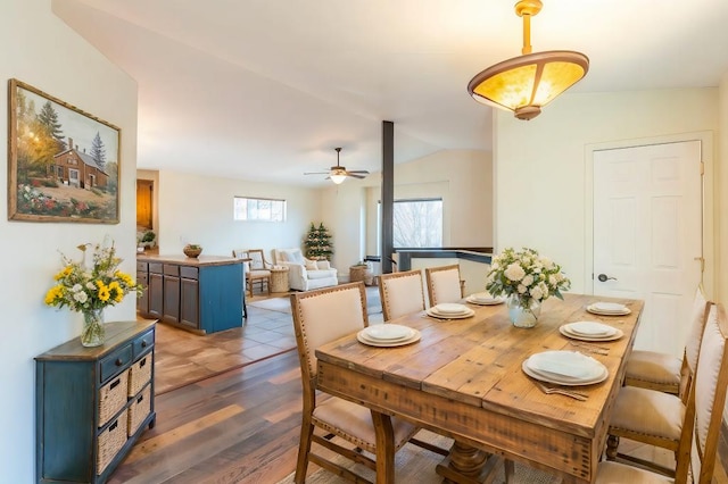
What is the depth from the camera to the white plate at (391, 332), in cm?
163.9
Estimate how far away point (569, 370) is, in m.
1.17
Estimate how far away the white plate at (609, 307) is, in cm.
216.8
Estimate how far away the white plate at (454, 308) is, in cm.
211.3
